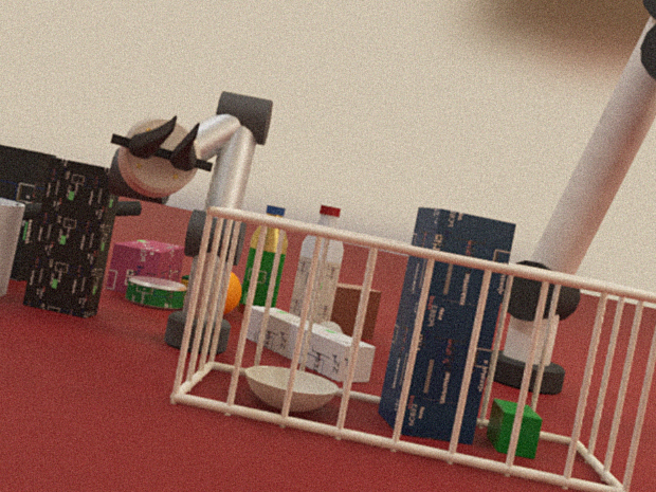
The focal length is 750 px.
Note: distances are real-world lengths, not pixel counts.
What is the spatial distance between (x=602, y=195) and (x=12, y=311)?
2.441 ft

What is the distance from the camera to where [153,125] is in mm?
679

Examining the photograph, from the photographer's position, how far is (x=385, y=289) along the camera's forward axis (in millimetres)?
2201

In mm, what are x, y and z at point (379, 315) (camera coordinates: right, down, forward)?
(103, 140, 1517)

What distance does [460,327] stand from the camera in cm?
66.7

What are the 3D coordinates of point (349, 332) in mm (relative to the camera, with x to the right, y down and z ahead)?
(33, 133, 1153)

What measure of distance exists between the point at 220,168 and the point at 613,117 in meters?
0.510

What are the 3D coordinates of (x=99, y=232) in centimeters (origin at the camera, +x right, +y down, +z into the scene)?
(-27.3, -1.6, 89.1)

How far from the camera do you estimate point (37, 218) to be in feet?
3.248

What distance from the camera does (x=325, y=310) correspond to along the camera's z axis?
1063 mm

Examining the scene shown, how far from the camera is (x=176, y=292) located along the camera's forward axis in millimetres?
1069

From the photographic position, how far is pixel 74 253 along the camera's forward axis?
89.4cm

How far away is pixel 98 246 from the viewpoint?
89.1cm

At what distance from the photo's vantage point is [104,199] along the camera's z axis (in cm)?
88.9

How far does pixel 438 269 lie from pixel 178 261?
73.7 cm

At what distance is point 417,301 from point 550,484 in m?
0.183
